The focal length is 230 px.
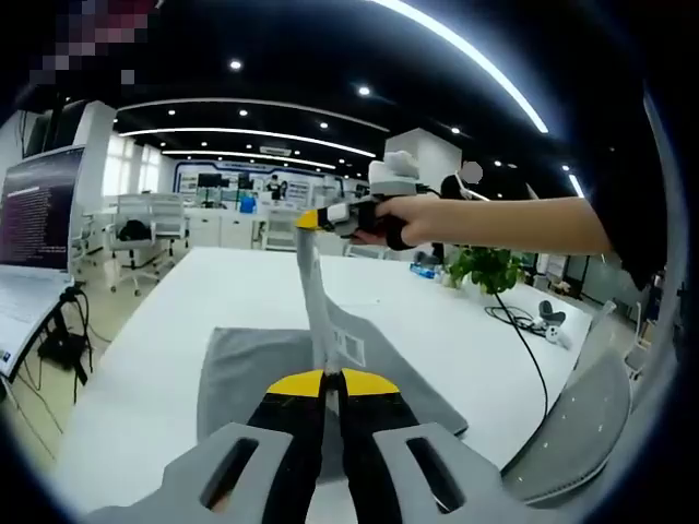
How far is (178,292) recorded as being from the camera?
0.519 meters

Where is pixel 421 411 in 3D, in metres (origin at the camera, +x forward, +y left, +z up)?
(0.297, -0.123, -0.229)

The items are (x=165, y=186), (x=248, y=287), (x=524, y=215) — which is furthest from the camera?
(x=165, y=186)

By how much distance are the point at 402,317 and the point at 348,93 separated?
3540mm

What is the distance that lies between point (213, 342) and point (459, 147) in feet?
15.253

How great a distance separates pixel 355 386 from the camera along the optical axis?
91 mm

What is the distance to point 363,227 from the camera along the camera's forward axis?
32.0cm

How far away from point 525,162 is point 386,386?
5003mm

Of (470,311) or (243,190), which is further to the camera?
(243,190)

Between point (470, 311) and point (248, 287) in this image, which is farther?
point (470, 311)

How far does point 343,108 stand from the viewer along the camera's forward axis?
331.7 cm

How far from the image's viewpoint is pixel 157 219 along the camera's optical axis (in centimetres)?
200.3

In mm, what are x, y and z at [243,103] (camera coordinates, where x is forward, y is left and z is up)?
(3276, 1879, 3062)

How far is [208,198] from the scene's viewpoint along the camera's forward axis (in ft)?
16.304

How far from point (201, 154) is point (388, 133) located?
4817 millimetres

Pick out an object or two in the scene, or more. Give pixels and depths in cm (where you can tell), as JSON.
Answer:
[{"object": "monitor", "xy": [42, 207]}, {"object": "white table", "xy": [163, 328], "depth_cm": 35.8}, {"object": "black cable", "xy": [524, 338]}, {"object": "potted plant", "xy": [488, 269], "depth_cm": 83.2}, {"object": "grey towel", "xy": [258, 371], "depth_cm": 33.3}, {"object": "taut strip", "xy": [317, 300]}]

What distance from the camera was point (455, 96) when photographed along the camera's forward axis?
2.235 metres

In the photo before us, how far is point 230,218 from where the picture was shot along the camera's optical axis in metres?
2.492
